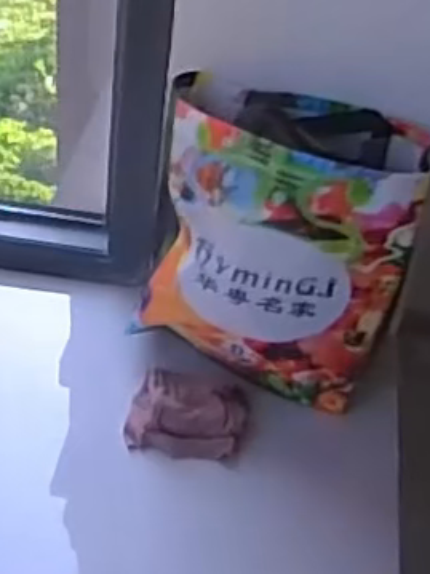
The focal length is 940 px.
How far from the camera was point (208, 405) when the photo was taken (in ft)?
3.46

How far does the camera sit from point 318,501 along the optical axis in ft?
3.33

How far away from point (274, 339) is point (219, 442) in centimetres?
13.0

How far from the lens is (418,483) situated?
215.1 centimetres

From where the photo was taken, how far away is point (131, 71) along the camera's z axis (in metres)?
1.09

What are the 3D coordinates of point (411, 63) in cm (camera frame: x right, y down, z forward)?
(22.1, -25.2, 112.2)

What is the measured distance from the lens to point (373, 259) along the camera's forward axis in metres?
1.01

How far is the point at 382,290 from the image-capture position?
103.9 cm

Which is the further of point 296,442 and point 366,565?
point 296,442

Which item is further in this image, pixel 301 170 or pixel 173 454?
pixel 173 454

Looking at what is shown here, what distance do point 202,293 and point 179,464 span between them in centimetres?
20.0

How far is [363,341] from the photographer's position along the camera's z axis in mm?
1079

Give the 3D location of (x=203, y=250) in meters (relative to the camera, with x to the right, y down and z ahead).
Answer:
(-0.013, -0.038, 1.018)

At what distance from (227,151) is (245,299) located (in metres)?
0.16

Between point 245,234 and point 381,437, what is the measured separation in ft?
1.03

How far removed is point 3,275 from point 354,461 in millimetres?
553

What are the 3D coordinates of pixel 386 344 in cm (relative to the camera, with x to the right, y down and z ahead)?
(20.1, 7.0, 113.3)

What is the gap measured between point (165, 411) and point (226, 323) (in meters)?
0.12

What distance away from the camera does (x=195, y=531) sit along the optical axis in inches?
41.56

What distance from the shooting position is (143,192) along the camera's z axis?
1140mm
